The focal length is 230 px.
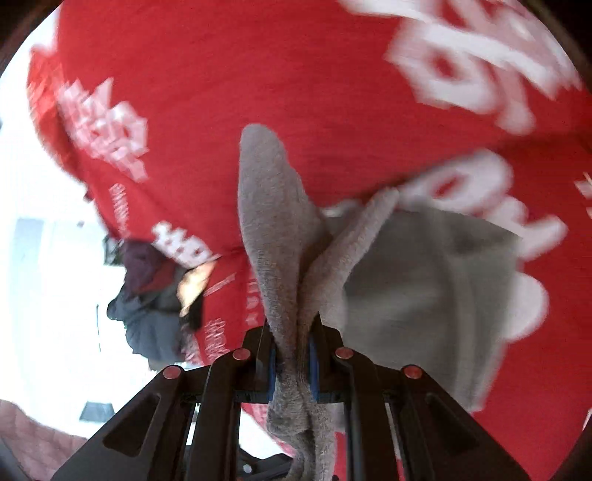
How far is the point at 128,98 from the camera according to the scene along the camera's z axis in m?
0.182

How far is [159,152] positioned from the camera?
265 mm

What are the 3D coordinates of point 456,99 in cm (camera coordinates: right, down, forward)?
(12.3, -11.3, 10.5)

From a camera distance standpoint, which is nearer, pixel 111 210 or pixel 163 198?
pixel 163 198

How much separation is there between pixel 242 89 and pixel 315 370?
0.686 feet

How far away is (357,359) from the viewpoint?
2.89 inches

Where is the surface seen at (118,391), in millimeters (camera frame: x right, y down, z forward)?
(-2050, 1662, 1735)

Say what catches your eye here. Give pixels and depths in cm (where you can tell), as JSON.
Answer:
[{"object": "grey garment", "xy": [406, 295]}, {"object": "red cloth", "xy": [259, 74], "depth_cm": 14.2}]

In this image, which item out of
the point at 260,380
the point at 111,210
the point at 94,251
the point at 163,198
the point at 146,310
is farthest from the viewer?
the point at 94,251

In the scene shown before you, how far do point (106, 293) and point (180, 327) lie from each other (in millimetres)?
2443

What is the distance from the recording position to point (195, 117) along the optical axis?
0.200 meters

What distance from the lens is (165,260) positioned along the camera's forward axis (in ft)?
2.992

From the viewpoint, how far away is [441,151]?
0.565ft

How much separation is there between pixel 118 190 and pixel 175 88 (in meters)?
0.482

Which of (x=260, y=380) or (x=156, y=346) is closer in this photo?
(x=260, y=380)

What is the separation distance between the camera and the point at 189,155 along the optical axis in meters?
0.259

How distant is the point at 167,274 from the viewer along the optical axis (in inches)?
36.02

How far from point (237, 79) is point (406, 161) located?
0.181 meters
